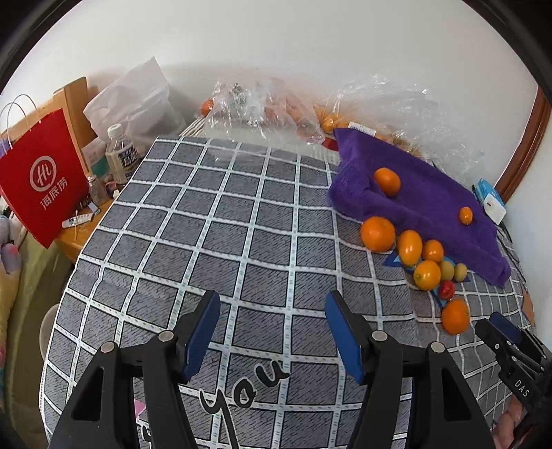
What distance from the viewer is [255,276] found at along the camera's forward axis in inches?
6.89

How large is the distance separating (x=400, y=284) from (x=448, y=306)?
6.9 centimetres

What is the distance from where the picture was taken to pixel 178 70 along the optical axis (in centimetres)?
37.1

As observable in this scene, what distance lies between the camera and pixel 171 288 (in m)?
0.15

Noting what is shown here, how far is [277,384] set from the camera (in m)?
0.12

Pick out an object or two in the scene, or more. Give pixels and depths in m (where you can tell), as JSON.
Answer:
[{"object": "small bottle", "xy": [121, 155], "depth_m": 0.283}, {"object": "white plastic bag", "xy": [138, 100], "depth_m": 0.299}, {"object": "red paper bag", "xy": [38, 179]}, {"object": "grey checked cover", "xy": [221, 221], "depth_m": 0.204}]

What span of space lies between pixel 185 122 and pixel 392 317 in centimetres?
57.0

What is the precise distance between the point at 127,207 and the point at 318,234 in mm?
209

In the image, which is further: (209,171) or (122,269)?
(209,171)

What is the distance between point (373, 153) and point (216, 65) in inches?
16.07

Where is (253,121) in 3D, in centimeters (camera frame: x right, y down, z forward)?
(-3.0, -18.1, 28.8)

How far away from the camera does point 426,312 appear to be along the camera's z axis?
6.78 inches

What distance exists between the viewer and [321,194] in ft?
0.81

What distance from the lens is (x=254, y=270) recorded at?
17.8 centimetres

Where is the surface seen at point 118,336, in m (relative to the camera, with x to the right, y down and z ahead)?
(-0.117, 0.073, 0.117)

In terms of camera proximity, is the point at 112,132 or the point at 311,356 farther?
the point at 112,132

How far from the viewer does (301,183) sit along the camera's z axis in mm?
256

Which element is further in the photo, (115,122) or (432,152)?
(432,152)
